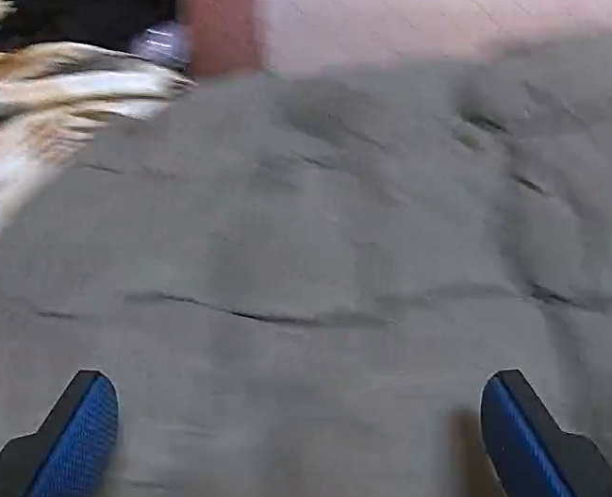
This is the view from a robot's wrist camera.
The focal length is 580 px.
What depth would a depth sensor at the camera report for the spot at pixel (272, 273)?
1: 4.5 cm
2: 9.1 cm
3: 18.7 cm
3: 18.7 cm
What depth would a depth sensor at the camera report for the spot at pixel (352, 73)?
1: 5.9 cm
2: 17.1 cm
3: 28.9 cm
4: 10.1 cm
3: 28.9 cm
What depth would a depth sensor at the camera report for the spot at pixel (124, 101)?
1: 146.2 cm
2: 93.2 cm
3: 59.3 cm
3: 59.3 cm
